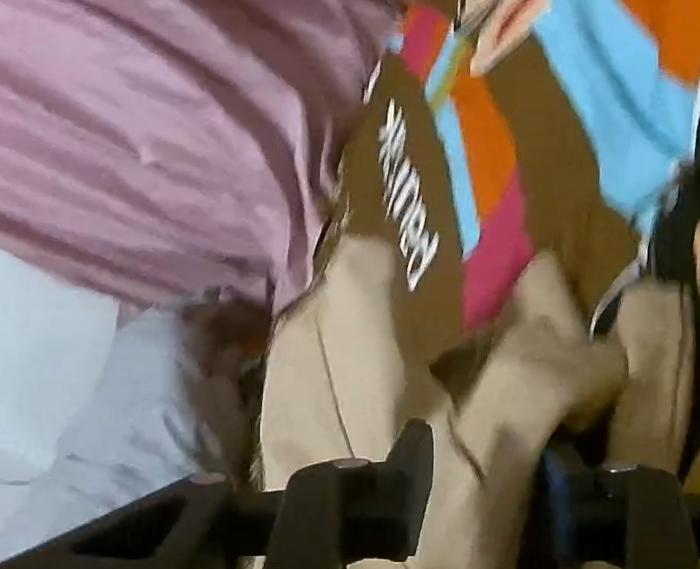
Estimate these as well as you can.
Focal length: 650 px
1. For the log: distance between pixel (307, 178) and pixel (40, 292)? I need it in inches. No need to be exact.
36 inches
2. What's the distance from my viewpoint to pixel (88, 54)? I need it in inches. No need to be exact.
45 inches
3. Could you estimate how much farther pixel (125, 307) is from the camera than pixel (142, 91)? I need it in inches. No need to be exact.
18 inches
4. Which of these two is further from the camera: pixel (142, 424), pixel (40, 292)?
pixel (40, 292)
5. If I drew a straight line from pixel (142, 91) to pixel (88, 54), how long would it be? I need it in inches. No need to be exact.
6 inches
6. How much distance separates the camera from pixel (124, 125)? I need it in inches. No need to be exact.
46 inches
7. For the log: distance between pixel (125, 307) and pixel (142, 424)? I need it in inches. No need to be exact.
22 inches
